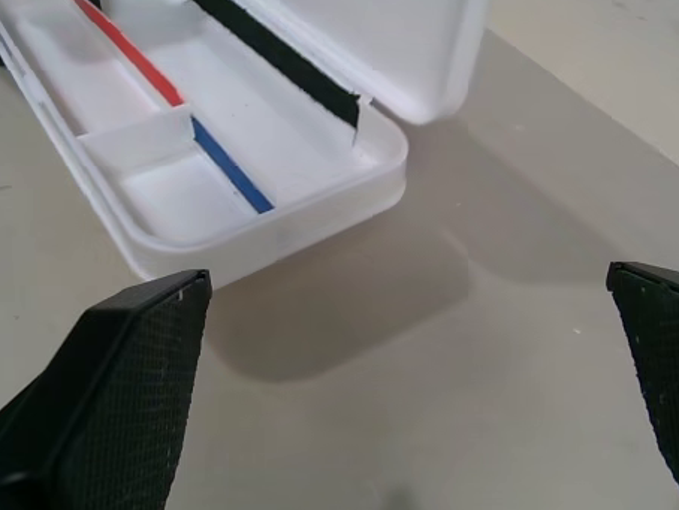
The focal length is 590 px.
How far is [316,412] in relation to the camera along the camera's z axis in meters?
0.175

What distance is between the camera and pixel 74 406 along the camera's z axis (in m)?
0.062

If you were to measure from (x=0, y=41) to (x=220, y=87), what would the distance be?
3.73 inches

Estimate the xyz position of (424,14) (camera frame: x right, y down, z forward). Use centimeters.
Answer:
(2.6, -7.5, 18.0)

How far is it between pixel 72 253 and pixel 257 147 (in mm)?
83

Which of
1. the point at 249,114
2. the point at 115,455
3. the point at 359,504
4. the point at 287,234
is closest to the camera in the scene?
the point at 115,455

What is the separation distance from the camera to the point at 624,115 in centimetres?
32.0

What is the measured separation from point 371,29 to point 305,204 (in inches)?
2.73

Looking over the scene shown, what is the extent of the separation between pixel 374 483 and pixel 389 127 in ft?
0.396

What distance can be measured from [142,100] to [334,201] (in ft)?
0.390

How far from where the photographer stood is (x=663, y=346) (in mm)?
83

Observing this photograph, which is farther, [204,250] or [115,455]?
[204,250]

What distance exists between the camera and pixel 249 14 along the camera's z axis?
0.848 feet

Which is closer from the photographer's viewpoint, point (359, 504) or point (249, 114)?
point (359, 504)

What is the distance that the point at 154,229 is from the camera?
0.215 metres

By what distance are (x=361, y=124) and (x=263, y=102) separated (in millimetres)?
56

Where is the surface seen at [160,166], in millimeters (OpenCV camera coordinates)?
(-71, -35, 237)

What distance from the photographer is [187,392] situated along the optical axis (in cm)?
9.2

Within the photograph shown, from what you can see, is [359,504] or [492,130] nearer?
[359,504]

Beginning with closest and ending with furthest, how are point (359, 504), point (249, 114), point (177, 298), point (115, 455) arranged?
point (115, 455), point (177, 298), point (359, 504), point (249, 114)

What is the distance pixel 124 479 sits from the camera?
0.225 feet

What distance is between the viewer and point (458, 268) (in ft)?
0.730

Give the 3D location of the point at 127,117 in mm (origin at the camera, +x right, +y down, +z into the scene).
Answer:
(-91, -59, 255)
